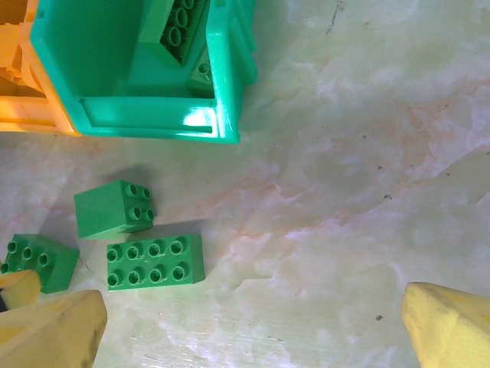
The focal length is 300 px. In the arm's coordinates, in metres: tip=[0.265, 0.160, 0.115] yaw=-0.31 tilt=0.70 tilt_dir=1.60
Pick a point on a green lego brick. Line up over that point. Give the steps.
Green lego brick: at (162, 261)
Spot straight below the gripper: (296, 274)
Gap right in the picture ≈ -0.083 m
Gap up in the picture ≈ 0.010 m
Picture right, in the arm's axes = (cos(yaw), sin(yaw)) = (cos(-0.31), sin(-0.31)) = (0.952, -0.305)
Picture up, in the arm's axes = (-sin(yaw), cos(yaw)) = (0.305, 0.952)
Move = gap right × picture right + gap up × picture up = -0.083 × (0.952, -0.305) + 0.010 × (0.305, 0.952) = (-0.076, 0.035) m
Goal = tip + move = (0.265, 0.160) + (-0.076, 0.035) = (0.189, 0.195) m
Distance to move = √((-0.076)² + 0.035²) = 0.084 m
Lined up already (within 0.02 m)? 0.084 ≥ 0.02, so no
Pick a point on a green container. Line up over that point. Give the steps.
Green container: at (126, 80)
Spot straight below the gripper: (296, 274)
Gap right in the picture ≈ -0.128 m
Gap up in the picture ≈ 0.154 m
Picture right, in the arm's axes = (cos(yaw), sin(yaw)) = (cos(-0.31), sin(-0.31)) = (0.952, -0.305)
Picture up, in the arm's axes = (-sin(yaw), cos(yaw)) = (0.305, 0.952)
Move = gap right × picture right + gap up × picture up = -0.128 × (0.952, -0.305) + 0.154 × (0.305, 0.952) = (-0.075, 0.186) m
Goal = tip + move = (0.265, 0.160) + (-0.075, 0.186) = (0.190, 0.346) m
Distance to move = √((-0.075)² + 0.186²) = 0.201 m
Lined up already (within 0.02 m)? 0.201 ≥ 0.02, so no
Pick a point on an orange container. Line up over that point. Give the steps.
Orange container: at (31, 107)
Spot straight below the gripper: (296, 274)
Gap right in the picture ≈ -0.177 m
Gap up in the picture ≈ 0.120 m
Picture right, in the arm's axes = (cos(yaw), sin(yaw)) = (cos(-0.31), sin(-0.31)) = (0.952, -0.305)
Picture up, in the arm's axes = (-sin(yaw), cos(yaw)) = (0.305, 0.952)
Move = gap right × picture right + gap up × picture up = -0.177 × (0.952, -0.305) + 0.120 × (0.305, 0.952) = (-0.132, 0.168) m
Goal = tip + move = (0.265, 0.160) + (-0.132, 0.168) = (0.133, 0.328) m
Distance to move = √((-0.132)² + 0.168²) = 0.214 m
Lined up already (within 0.02 m)? 0.214 ≥ 0.02, so no
